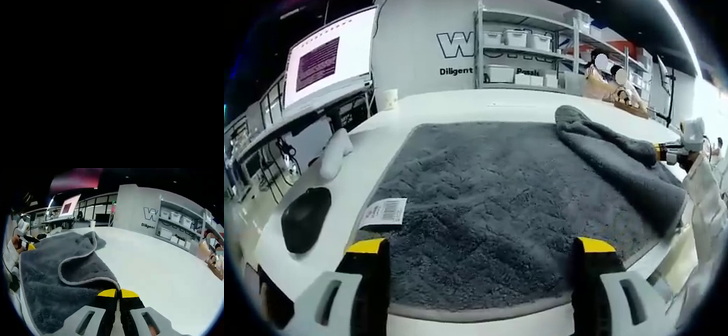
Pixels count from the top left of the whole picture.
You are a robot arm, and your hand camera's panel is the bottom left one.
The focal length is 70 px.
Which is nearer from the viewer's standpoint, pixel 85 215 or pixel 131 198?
pixel 131 198

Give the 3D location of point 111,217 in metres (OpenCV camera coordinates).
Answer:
(-0.172, -1.463, 2.658)

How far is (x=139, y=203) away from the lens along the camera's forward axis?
85.97 inches

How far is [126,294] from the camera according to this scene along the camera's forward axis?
0.09 metres

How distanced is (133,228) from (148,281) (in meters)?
2.79

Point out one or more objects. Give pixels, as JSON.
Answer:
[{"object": "folded towel", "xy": [52, 273]}]

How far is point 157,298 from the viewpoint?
11.1 cm

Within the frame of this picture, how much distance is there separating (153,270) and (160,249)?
297 mm

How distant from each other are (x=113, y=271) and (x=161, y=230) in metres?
2.30

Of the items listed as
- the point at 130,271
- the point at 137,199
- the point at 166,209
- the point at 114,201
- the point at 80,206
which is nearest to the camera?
the point at 130,271

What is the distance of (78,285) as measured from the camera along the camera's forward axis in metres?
0.11

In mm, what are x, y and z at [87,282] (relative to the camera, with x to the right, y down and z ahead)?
(-50, 48, 115)

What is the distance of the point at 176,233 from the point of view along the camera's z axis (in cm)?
184.4

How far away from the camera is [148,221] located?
2.29 meters

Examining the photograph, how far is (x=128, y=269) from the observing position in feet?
0.63

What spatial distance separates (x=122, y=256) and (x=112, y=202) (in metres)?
4.02

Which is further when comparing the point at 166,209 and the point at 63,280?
the point at 166,209

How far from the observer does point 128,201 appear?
7.601 ft
